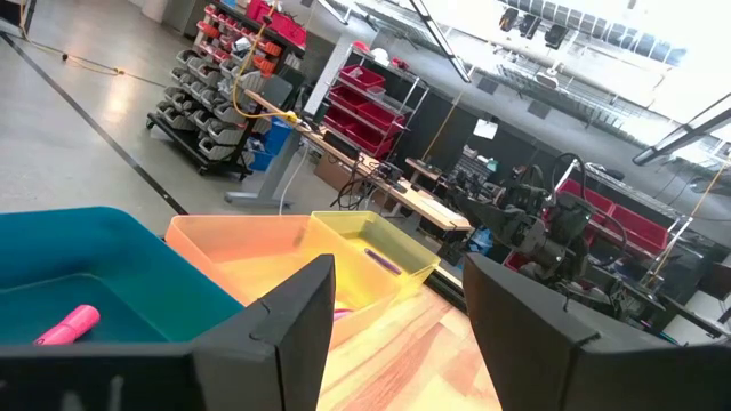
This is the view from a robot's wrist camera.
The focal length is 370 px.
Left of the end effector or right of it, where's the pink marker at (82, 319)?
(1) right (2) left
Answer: 2
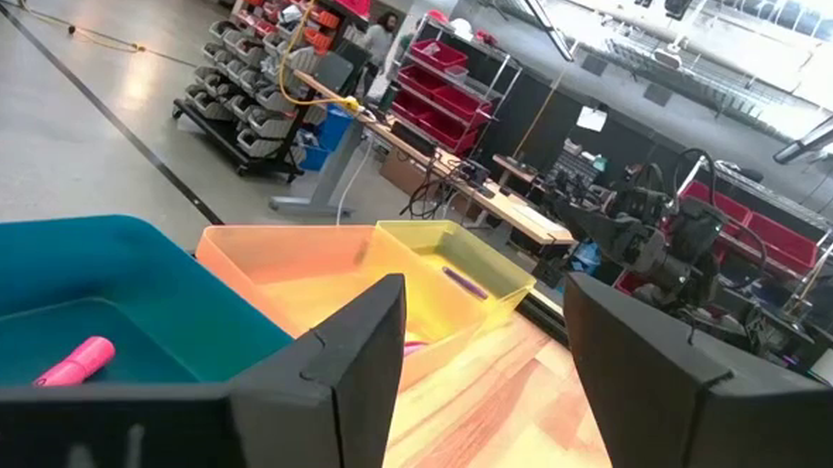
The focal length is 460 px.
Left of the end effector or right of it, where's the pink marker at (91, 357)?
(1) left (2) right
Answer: 1
